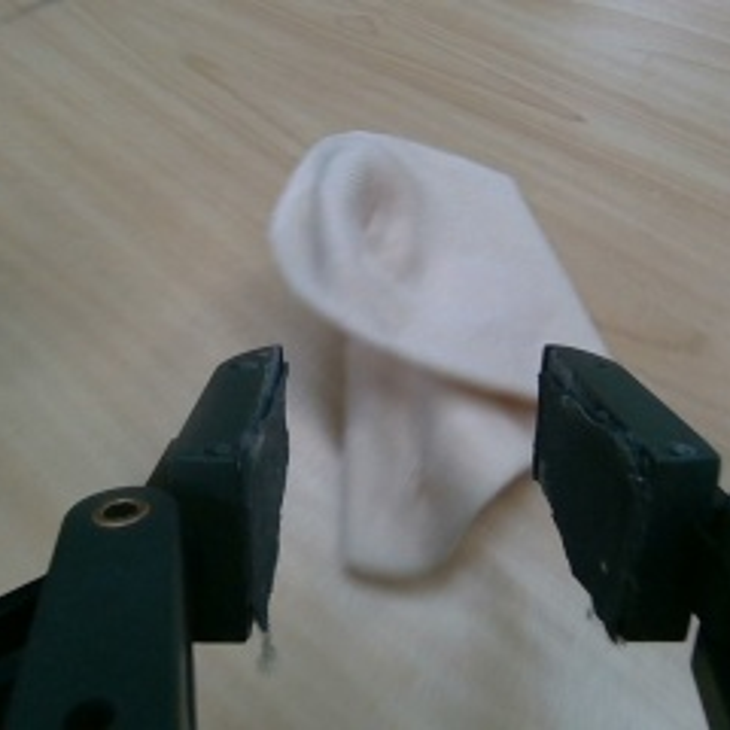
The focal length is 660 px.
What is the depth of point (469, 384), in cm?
14.3
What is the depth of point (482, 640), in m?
0.135
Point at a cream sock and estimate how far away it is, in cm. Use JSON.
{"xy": [418, 260], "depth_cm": 16.0}
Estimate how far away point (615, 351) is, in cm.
17.0
